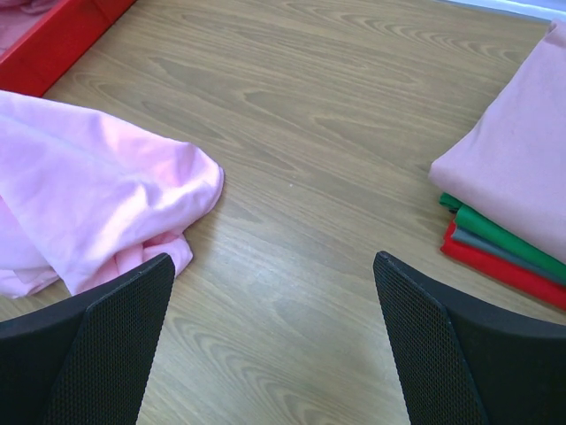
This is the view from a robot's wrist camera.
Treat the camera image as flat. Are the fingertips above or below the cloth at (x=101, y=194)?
below

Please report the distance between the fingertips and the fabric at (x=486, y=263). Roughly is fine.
24 centimetres

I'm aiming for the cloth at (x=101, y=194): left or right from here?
left

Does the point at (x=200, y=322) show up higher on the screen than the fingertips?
no

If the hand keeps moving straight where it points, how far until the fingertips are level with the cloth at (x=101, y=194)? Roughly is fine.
14 centimetres

